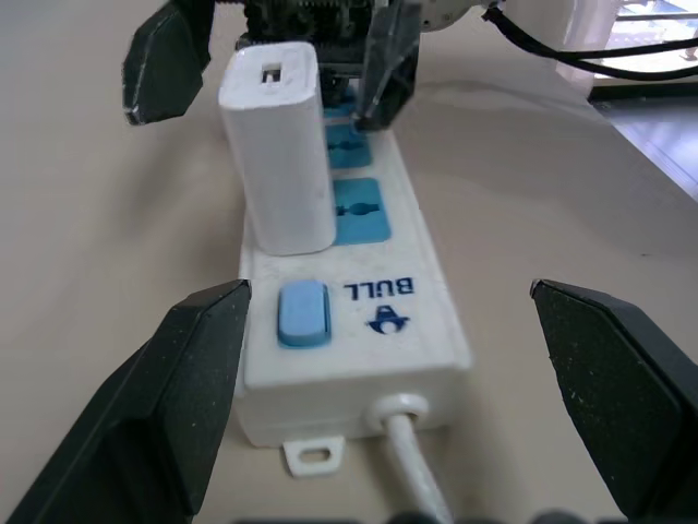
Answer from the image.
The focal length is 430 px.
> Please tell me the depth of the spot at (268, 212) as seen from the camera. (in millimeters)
117
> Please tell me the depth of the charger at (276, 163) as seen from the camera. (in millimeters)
106
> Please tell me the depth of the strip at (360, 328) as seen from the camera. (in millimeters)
110
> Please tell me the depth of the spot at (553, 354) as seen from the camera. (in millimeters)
94
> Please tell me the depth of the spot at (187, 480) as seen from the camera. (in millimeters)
67
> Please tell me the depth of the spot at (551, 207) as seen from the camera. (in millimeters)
196
